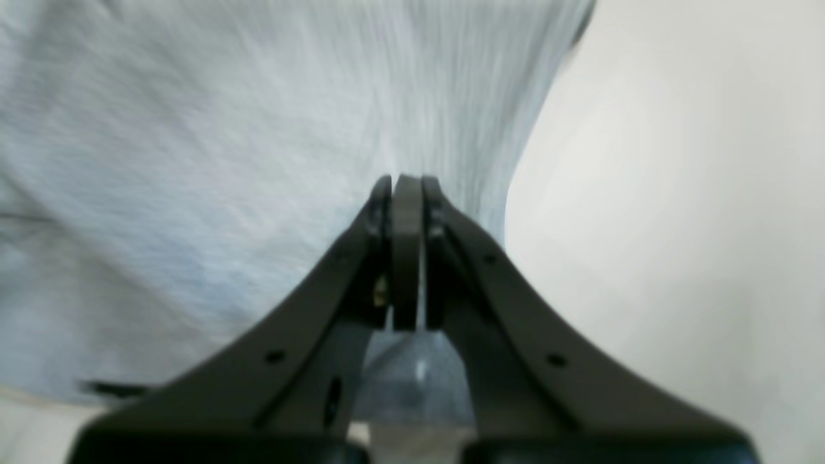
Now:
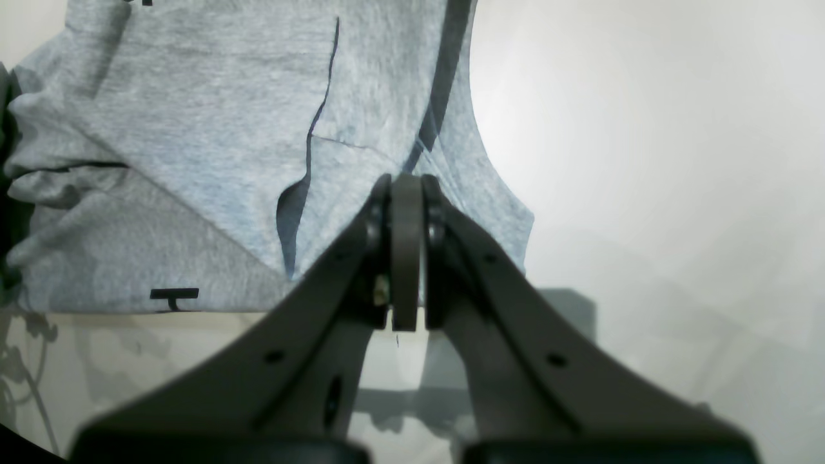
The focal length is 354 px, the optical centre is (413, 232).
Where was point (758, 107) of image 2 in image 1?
[615, 224]
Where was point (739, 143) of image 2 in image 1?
[598, 253]
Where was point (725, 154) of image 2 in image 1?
[587, 262]
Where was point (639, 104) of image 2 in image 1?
[523, 211]
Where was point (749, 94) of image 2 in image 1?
[609, 212]
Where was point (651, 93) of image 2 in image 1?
[534, 203]
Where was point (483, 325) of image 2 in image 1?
on the gripper
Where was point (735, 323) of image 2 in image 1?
hidden
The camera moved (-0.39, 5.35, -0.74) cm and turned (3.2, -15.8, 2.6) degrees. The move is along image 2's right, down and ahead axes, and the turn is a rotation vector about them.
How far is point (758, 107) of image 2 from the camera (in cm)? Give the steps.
In image 1: (615, 224)
Lens distortion: small
Corrected for the turn = (615, 224) rotated by (-3.2, 15.8, -2.6) degrees = (773, 230)
Disparity in y = 230 − 107 = 123 px
Pixels from centre = 230 − 232 = -2 px
Depth = (focal length × move down − pixels from centre × move ahead) ÷ disparity = (354 × 5.35 − (-2) × (-0.74)) ÷ 123 = (1893.9 − 1.48) ÷ 123 = 1892.42 ÷ 123 = 15.4 cm
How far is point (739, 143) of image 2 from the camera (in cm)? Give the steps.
In image 1: (598, 253)
Lens distortion: small
Corrected for the turn = (598, 253) rotated by (-3.2, 15.8, -2.6) degrees = (751, 267)
Disparity in y = 267 − 143 = 124 px
Pixels from centre = 267 − 232 = 35 px
Depth = (focal length × move down − pixels from centre × move ahead) ÷ disparity = (354 × 5.35 − 35 × (-0.74)) ÷ 124 = (1893.9 − (-25.9)) ÷ 124 = 1919.8 ÷ 124 = 15.5 cm
